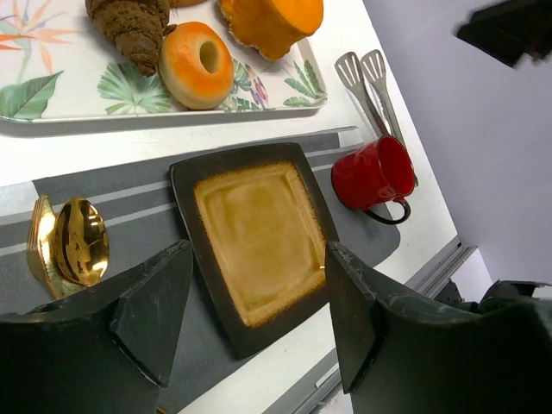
From where this photo was taken, how far away is the surface at column 176, row 359 (centimeters)? Round it. Leave out the unit.
29
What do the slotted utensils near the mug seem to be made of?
Metal
Can you tell if the surface at column 85, row 189 is more than 10 cm away from the camera? Return a boolean.
true
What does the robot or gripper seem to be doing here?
Handling a square plate
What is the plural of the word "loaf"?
Loaves
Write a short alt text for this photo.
A gripper reaches over a square plate on a grey striped mat, with a red mug and a tray of baked goods nearby.
Which one is farther, camera-wise: the plate seen at column 185, row 185 or the surface at column 464, row 51?
surface at column 464, row 51
